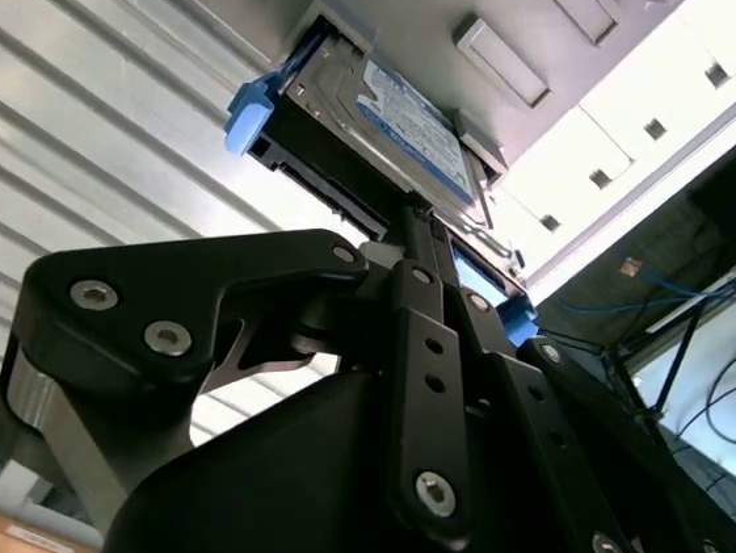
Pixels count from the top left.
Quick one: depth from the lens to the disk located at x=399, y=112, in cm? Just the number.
21.2

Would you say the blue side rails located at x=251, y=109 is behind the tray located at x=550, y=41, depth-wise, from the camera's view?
No

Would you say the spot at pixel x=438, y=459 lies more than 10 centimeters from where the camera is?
No

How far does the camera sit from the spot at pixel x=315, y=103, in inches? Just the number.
5.9

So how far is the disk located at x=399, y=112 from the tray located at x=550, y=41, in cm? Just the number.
11.1

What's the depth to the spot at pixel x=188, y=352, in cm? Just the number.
7.4

